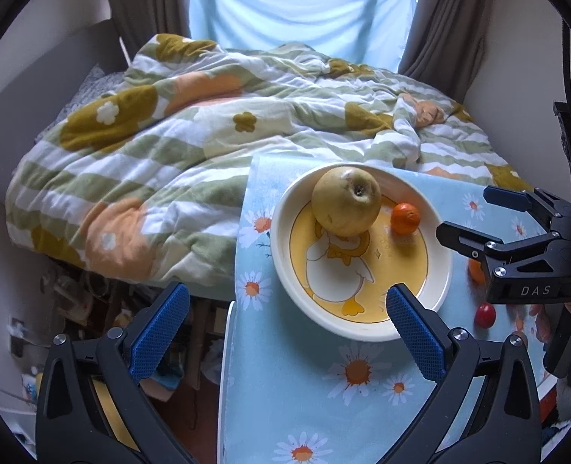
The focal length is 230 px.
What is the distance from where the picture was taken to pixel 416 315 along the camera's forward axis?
0.268 ft

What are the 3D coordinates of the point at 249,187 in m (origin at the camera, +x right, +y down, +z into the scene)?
(-0.044, -0.054, 0.280)

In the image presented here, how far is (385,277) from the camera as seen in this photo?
226 millimetres

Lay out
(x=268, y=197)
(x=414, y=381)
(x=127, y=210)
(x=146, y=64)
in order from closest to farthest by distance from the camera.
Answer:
(x=414, y=381) → (x=268, y=197) → (x=127, y=210) → (x=146, y=64)

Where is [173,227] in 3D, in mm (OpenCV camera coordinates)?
(-228, -6, 440)

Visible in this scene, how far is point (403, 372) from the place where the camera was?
0.597 ft

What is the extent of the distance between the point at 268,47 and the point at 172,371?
1607 mm

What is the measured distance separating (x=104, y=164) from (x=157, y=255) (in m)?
0.305

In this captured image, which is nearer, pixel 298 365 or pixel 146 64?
pixel 298 365

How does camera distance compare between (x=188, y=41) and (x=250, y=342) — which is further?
(x=188, y=41)

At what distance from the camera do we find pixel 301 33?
0.976 m

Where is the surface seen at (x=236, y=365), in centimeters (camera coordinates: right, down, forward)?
(-4.4, 11.9, 18.1)

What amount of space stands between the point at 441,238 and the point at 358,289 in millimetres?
100

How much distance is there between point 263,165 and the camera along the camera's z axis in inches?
11.81

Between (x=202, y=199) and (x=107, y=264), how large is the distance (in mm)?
292

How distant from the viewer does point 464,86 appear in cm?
88.4

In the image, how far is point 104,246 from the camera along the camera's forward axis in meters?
0.423

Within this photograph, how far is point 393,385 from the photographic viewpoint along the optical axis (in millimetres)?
176

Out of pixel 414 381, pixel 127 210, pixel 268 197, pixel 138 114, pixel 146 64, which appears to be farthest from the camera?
pixel 146 64

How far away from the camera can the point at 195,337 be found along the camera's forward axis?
2.110 feet

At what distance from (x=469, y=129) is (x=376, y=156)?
0.708 m

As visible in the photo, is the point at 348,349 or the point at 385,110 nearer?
the point at 348,349

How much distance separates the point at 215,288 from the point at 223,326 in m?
0.305
